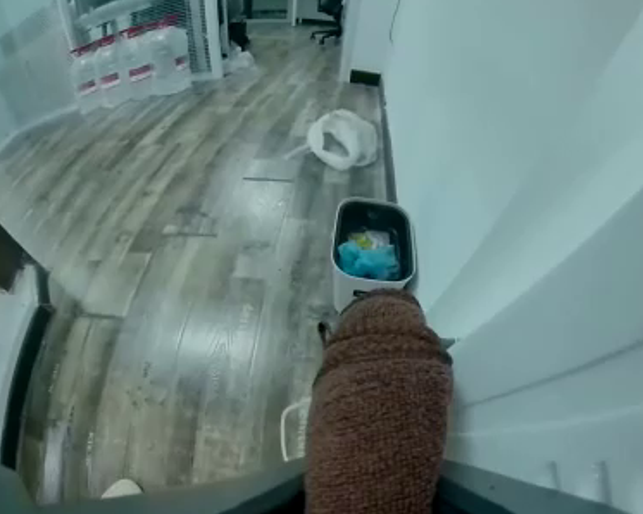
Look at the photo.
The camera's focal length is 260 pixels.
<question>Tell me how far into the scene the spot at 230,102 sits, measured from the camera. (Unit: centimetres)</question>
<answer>152.4 cm.</answer>
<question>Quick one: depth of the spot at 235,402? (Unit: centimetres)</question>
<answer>52.0 cm.</answer>
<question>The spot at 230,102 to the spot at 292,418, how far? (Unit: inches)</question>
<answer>67.0 in.</answer>
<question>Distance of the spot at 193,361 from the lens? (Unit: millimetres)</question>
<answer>582 mm.</answer>
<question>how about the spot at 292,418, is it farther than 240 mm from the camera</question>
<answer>Yes.</answer>
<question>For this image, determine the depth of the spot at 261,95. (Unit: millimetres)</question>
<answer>1585 mm.</answer>
